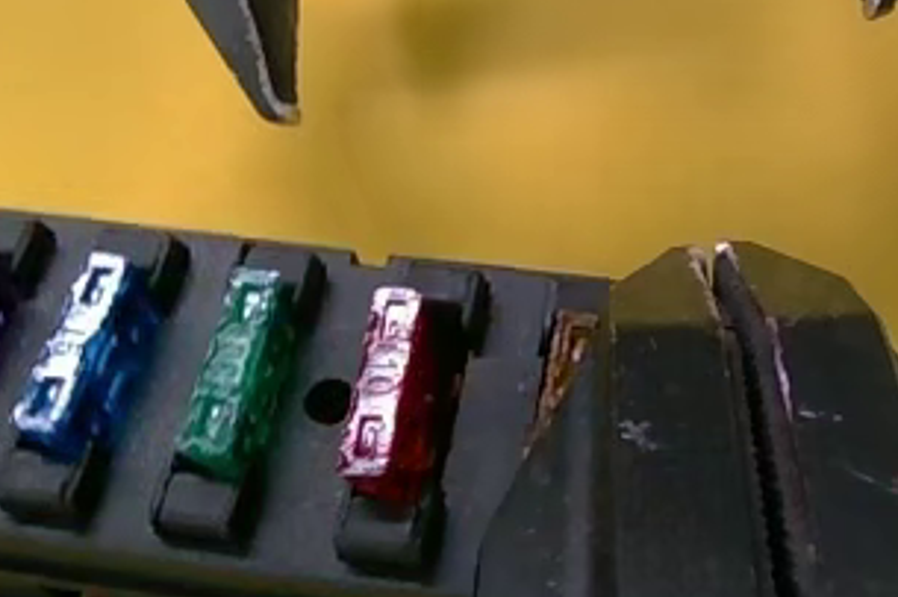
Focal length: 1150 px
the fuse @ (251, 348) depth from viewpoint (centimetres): 11.6
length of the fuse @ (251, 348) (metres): 0.021
